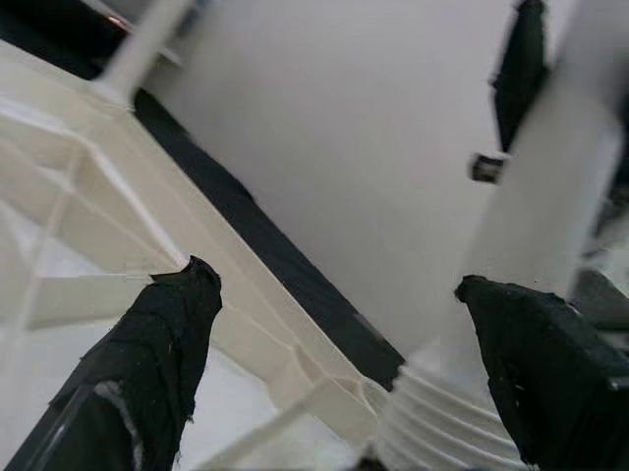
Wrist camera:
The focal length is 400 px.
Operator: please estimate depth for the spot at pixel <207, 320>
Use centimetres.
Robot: 9.2 cm from the camera.
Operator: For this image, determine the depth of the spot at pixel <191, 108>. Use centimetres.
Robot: Estimated at 84.5 cm.
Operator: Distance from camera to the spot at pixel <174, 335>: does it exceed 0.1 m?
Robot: No.
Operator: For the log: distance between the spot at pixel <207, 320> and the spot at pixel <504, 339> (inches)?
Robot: I'd say 2.6 in.
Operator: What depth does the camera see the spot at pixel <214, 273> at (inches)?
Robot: Somewhere near 4.0 in.
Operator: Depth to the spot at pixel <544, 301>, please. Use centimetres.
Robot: About 7.7 cm from the camera.
